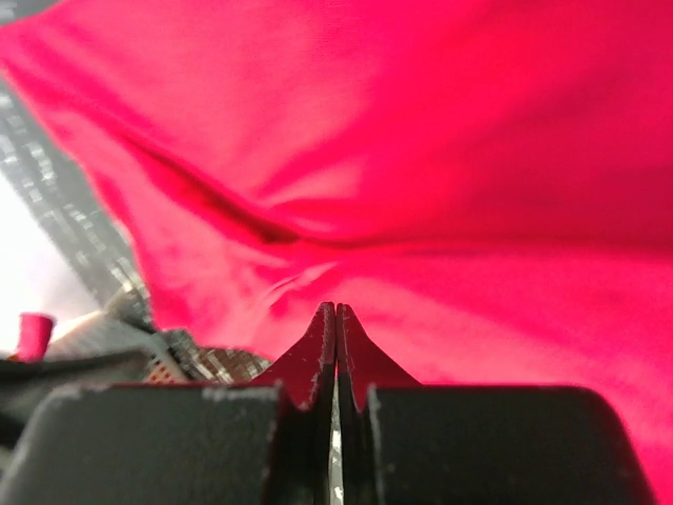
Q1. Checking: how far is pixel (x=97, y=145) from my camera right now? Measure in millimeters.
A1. Roughly 236 mm.

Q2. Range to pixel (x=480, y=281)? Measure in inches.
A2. Roughly 5.2 in.

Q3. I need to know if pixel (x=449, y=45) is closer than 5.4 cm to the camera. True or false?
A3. False.

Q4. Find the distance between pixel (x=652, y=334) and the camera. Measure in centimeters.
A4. Roughly 10.6 cm.

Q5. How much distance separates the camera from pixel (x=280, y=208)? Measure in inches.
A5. Roughly 6.7 in.

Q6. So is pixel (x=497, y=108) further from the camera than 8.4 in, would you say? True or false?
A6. False.

